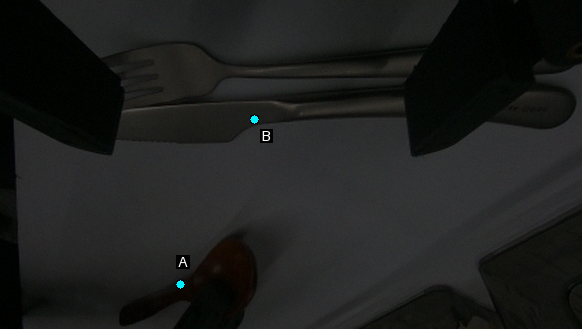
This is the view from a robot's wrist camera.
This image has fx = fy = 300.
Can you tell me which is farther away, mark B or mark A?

Mark A.

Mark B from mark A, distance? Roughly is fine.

167 millimetres.

